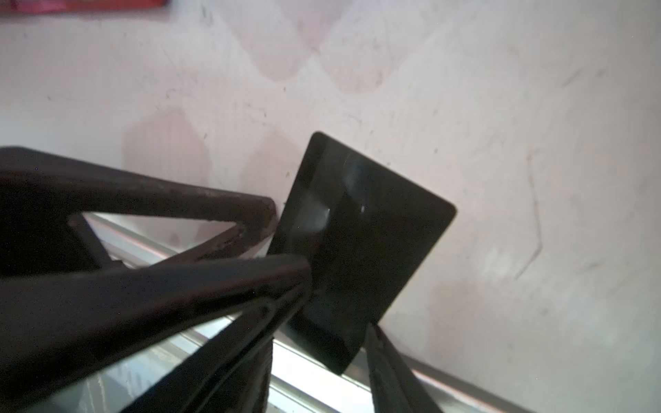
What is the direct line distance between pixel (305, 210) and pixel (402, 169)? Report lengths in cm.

~3.8 cm

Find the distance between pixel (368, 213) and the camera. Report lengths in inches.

I'd say 3.3 in.

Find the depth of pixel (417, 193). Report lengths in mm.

Depth: 75 mm.

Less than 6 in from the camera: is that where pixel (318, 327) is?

yes

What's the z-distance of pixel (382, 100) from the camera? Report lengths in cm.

I'd estimate 7.2 cm.

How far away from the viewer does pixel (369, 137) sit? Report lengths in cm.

About 7.6 cm.

